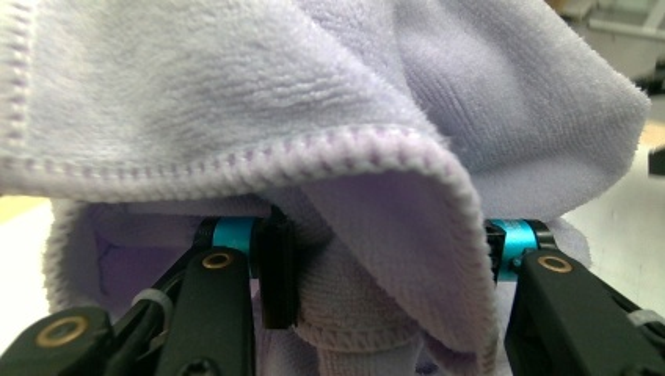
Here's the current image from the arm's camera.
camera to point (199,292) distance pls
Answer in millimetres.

The range from the camera to point (199,292) is 62 mm.

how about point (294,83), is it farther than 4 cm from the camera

yep

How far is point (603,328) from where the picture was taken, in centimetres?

Relative to the camera, point (603,328) sits at a depth of 5 cm.

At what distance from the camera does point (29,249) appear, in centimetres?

Point (29,249) appears at a camera distance of 26 cm.

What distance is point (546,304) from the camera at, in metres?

Point (546,304) has a depth from the camera of 0.06 m.

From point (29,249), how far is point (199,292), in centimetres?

The distance from point (29,249) to point (199,292) is 30 cm.

